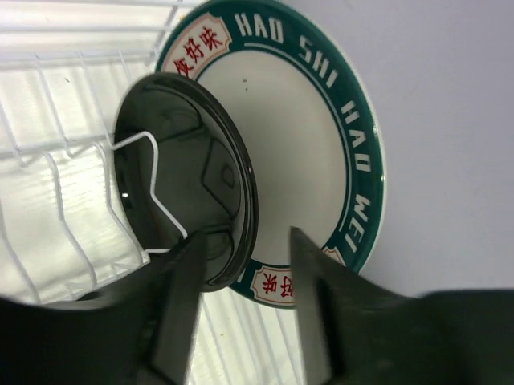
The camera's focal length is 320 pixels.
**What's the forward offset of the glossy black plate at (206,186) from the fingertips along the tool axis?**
4.9 centimetres

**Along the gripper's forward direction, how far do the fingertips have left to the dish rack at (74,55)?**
17.3 centimetres

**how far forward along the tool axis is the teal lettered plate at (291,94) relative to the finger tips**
7.8 centimetres

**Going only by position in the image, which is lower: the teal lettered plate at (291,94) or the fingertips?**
The fingertips

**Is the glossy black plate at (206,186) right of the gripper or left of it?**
Left

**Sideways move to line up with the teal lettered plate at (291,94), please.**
Right 2.5 centimetres

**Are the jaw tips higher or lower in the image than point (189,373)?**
Higher

